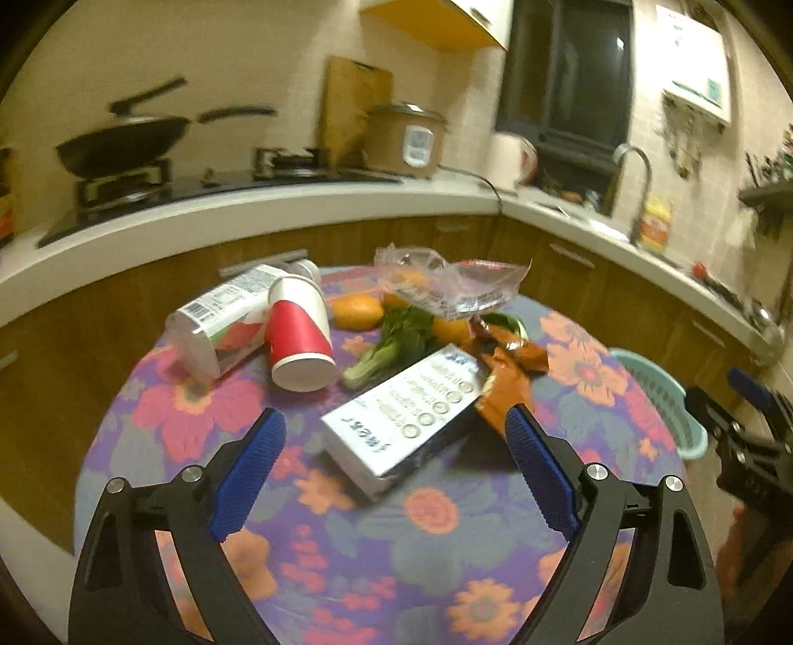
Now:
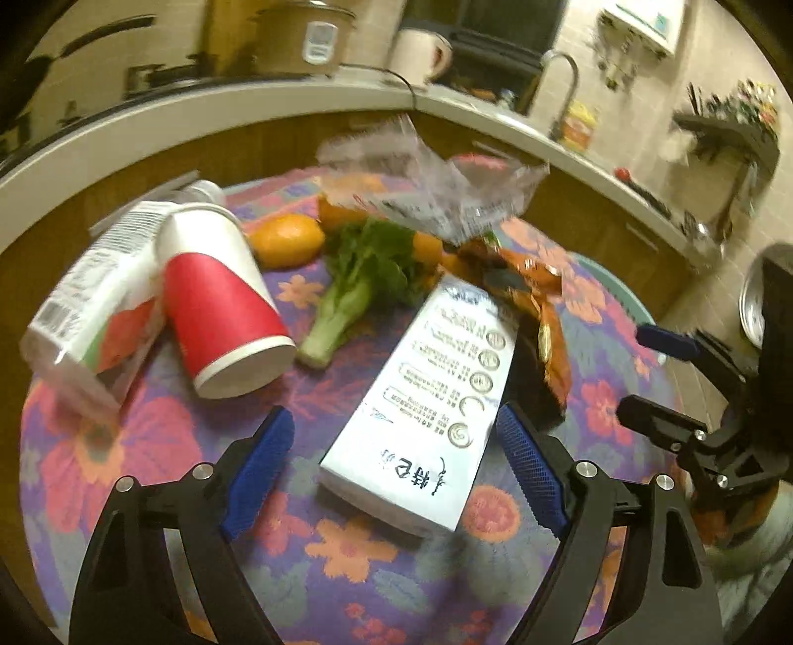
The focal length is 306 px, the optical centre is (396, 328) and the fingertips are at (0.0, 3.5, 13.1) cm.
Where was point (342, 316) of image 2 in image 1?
[374, 361]
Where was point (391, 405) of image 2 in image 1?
[374, 403]
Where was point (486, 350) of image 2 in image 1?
[455, 391]
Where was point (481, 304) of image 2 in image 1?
[465, 365]
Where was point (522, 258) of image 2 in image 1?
[514, 338]
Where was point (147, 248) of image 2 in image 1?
[263, 293]
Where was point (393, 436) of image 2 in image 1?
[367, 417]
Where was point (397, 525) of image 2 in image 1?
[353, 476]
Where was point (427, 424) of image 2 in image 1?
[392, 418]
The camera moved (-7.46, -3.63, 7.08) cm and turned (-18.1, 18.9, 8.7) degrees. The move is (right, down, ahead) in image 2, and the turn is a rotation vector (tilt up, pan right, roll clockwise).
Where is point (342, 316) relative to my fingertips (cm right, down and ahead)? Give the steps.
In image 1: (374, 361)
Lens distortion: small
Without the rotation = (374, 361) rotated by (18.1, -18.9, -8.7) degrees = (263, 273)
Shift in x = 263 − 342 = -79 px
Pixels from centre = 263 − 396 = -133 px
Depth = (focal length × move right − pixels from centre × move ahead) ÷ shift = (306 × (-7.46) − (-133) × 7.08) ÷ (-79) = (-2282.76 − (-941.64)) ÷ (-79) = -1341.12 ÷ (-79) = 17.0 cm
Right of the camera = (x − centre x) × depth ÷ focal length = (342 − 396) × 17.0 ÷ 306 = -3.0 cm
Down from the camera = (y − centre y) × depth ÷ focal length = (316 − 328) × 17.0 ÷ 306 = -0.7 cm
Offset = (right, down, depth) − fingertips = (-3.0, -0.7, 17.0) − (0.0, 3.5, 13.1) = (-3.0, -4.2, 3.9) cm
Would the fingertips close on that exact spot? no
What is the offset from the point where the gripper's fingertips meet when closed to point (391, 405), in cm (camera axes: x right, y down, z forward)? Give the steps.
In image 1: (374, 403)
Lens distortion: small
Without the rotation = (374, 403) rotated by (18.1, -18.9, -8.7) degrees = (273, 317)
Shift in x = 273 − 391 = -118 px
Pixels from centre = 273 − 396 = -123 px
Depth = (focal length × move right − pixels from centre × move ahead) ÷ shift = (306 × (-7.46) − (-123) × 7.08) ÷ (-118) = (-2282.76 − (-870.84)) ÷ (-118) = -1411.92 ÷ (-118) = 12.0 cm
Right of the camera = (x − centre x) × depth ÷ focal length = (391 − 396) × 12.0 ÷ 306 = -0.2 cm
Down from the camera = (y − centre y) × depth ÷ focal length = (405 − 328) × 12.0 ÷ 306 = 3.0 cm
Offset = (right, down, depth) − fingertips = (-0.2, 3.0, 12.0) − (0.0, 3.5, 13.1) = (-0.2, -0.5, -1.1) cm
Would the fingertips close on that exact spot? yes
